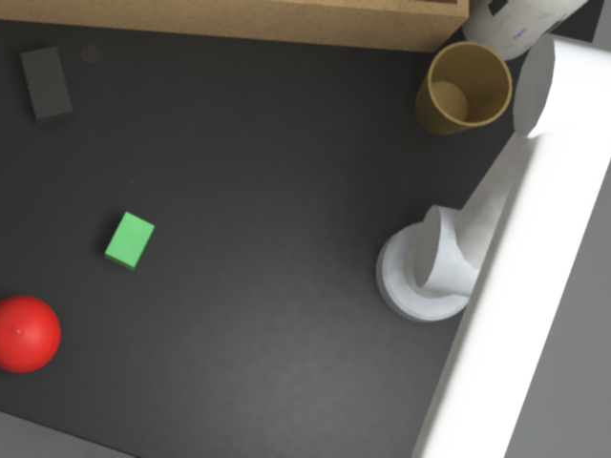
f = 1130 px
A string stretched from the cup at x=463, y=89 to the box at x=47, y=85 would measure 0.45 m.
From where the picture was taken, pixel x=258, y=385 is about 1.18 m away.
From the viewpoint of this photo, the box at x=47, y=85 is 1.16 m away.
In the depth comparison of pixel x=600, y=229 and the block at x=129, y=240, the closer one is the block at x=129, y=240.
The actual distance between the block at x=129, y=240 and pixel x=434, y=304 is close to 0.32 m.
